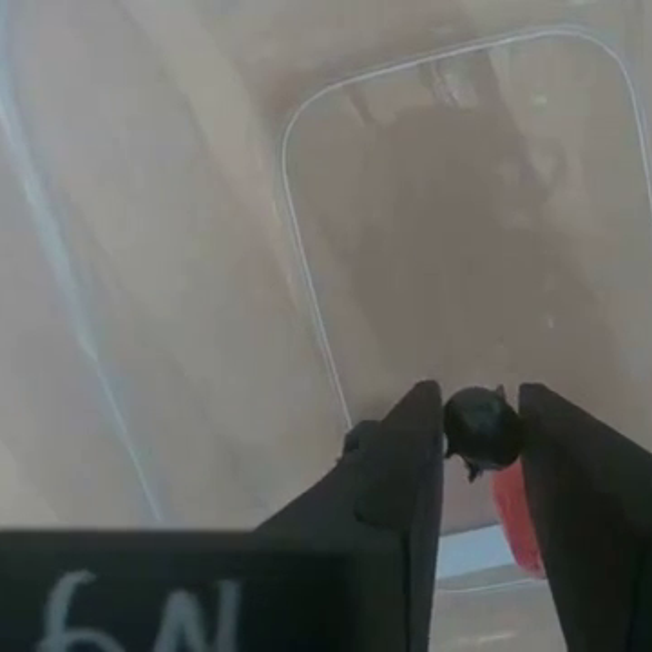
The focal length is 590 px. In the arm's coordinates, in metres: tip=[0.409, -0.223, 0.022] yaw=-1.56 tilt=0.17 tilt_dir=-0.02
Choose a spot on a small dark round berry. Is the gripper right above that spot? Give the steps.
Small dark round berry: pixel (477, 424)
Where the gripper would land: (471, 424)
Error right in the image: about 0.000 m
Error up in the image: about 0.002 m
Image right, in the arm's axes = (cos(yaw), sin(yaw)) = (cos(-1.56), sin(-1.56)) = (0.011, -1.000)
Image up, in the arm's axes = (-sin(yaw), cos(yaw)) = (1.000, 0.011)
Move = error right * image right + error up * image up = 0.000 * (0.011, -1.000) + 0.002 * (1.000, 0.011) = (0.002, 0.000) m
New position = tip + move = (0.409, -0.223) + (0.002, 0.000) = (0.411, -0.223) m
Distance to move = sqrt(0.002^2 + 0.000^2) = 0.002 m
Lined up (within 0.02 m)? 0.002 < 0.02, so yes
